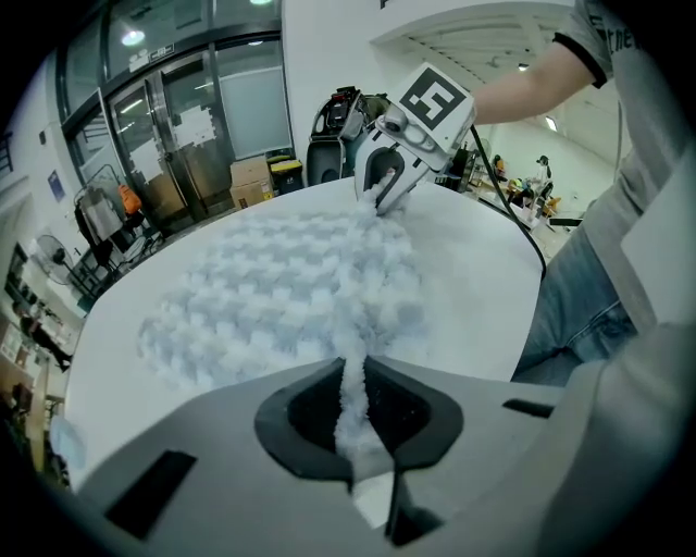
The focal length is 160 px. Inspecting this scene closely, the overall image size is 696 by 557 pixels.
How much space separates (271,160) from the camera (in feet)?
7.119

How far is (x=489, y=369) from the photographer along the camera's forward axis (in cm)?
12.1

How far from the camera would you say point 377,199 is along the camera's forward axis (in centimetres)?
22.1

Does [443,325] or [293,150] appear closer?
[443,325]

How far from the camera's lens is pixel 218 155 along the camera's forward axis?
1699mm

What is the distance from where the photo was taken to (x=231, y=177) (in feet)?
6.638

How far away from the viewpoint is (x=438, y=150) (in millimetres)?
159

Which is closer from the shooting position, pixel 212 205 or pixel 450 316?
pixel 450 316

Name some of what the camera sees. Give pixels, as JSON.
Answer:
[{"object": "ceiling light", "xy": [129, 36]}]

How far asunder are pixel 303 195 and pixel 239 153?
2652mm

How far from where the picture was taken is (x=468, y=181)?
3497 millimetres

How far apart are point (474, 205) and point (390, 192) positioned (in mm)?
371

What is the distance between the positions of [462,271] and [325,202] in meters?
0.334

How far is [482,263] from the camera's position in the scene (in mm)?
228

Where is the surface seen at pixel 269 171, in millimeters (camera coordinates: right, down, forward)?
(-1076, -1404, 1853)

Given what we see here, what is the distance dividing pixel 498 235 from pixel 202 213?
343.0 centimetres

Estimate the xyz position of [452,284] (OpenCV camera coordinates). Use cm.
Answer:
(14.0, 1.2, 20.2)

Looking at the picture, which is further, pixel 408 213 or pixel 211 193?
pixel 211 193
